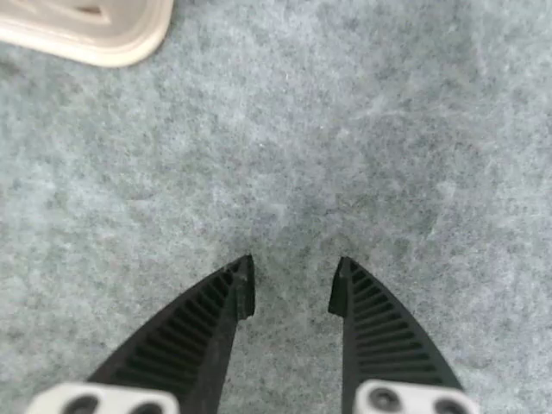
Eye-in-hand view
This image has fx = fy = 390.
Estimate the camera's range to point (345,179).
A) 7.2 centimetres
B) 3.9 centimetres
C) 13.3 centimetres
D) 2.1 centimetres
C
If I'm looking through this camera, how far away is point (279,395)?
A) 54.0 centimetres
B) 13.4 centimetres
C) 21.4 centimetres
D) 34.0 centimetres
B
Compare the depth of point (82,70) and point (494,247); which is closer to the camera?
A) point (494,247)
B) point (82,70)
B
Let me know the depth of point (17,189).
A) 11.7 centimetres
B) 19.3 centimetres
A
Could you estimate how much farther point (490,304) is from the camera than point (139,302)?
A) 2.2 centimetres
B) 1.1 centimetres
A
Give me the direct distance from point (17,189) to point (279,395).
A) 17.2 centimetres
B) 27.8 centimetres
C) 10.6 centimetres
C
